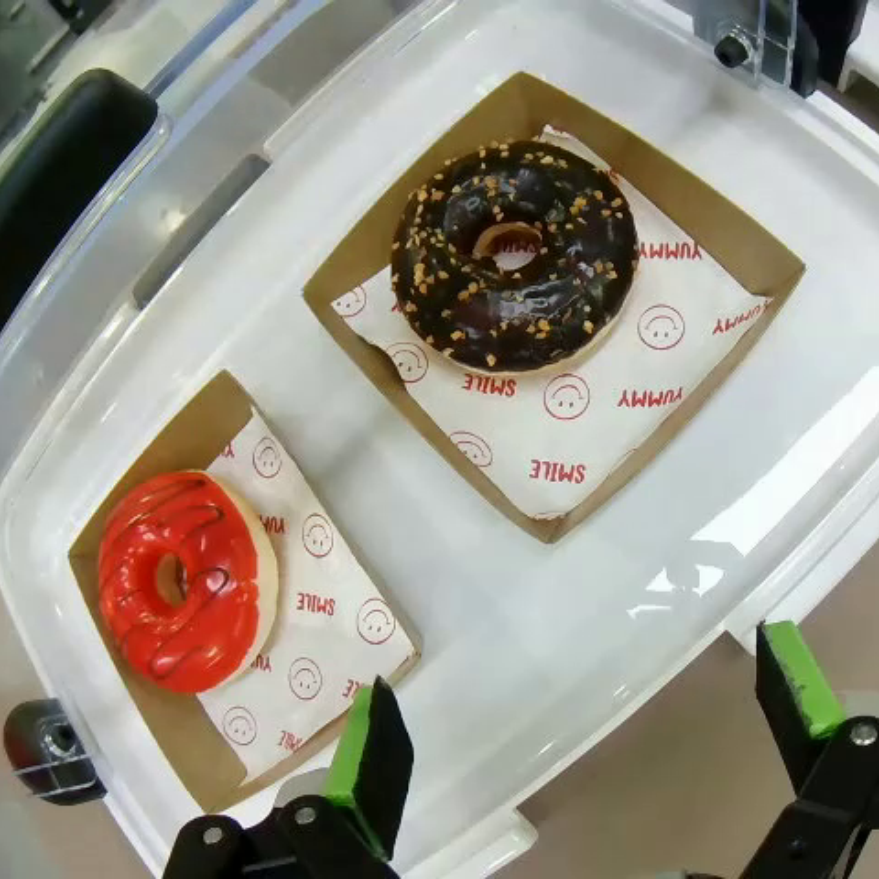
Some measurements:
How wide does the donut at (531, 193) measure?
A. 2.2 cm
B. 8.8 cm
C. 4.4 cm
B.

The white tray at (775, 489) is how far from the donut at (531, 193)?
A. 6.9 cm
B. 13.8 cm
B.

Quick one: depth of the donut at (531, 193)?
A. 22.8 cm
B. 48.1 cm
A.

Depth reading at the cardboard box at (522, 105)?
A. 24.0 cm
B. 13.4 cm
A.

